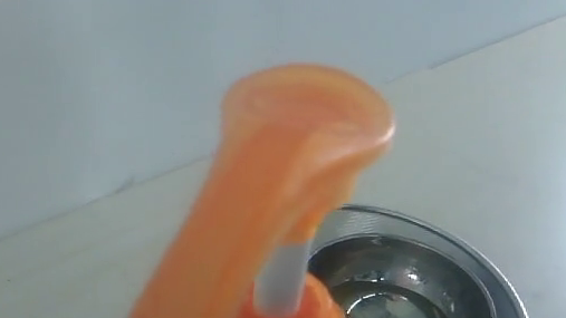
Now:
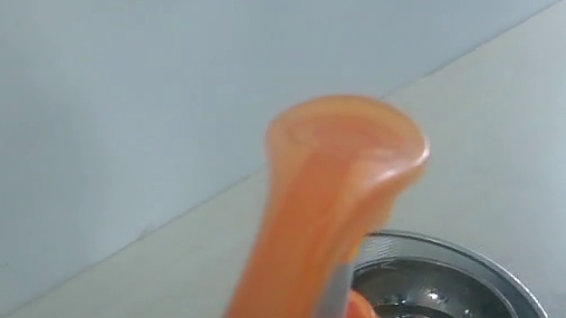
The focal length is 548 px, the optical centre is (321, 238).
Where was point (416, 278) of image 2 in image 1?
[398, 257]
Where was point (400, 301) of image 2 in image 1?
[378, 278]
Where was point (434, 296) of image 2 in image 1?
[414, 277]
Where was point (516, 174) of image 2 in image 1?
[506, 174]
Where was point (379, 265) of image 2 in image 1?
[361, 239]
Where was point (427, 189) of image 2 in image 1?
[417, 177]
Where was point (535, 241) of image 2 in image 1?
[517, 240]
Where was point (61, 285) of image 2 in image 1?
[34, 225]
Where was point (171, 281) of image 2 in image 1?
[148, 235]
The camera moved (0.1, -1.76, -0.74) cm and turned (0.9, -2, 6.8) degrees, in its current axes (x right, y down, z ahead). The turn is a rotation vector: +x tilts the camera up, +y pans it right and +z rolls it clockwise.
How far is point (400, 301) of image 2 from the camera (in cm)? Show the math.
Same point in image 1: (378, 278)
Lens distortion: small
Without the rotation = (378, 278) rotated by (-0.9, 2, -6.8) degrees = (402, 279)
Disparity in y = 279 − 301 = -22 px
Pixels from centre = 279 − 238 = 41 px
Depth = (focal length × move down − pixels from centre × move ahead) ÷ disparity = (548 × (-1.76) − 41 × (-0.74)) ÷ (-22) = (-964.48 − (-30.34)) ÷ (-22) = -934.14 ÷ (-22) = 42.5 cm
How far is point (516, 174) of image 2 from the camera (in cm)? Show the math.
Same point in image 1: (506, 174)
Lens distortion: small
Without the rotation = (506, 174) rotated by (-0.9, 2, -6.8) degrees = (519, 159)
Disparity in y = 159 − 174 = -15 px
Pixels from centre = 159 − 238 = -79 px
Depth = (focal length × move down − pixels from centre × move ahead) ÷ disparity = (548 × (-1.76) − (-79) × (-0.74)) ÷ (-15) = (-964.48 − 58.46) ÷ (-15) = -1022.94 ÷ (-15) = 68.2 cm
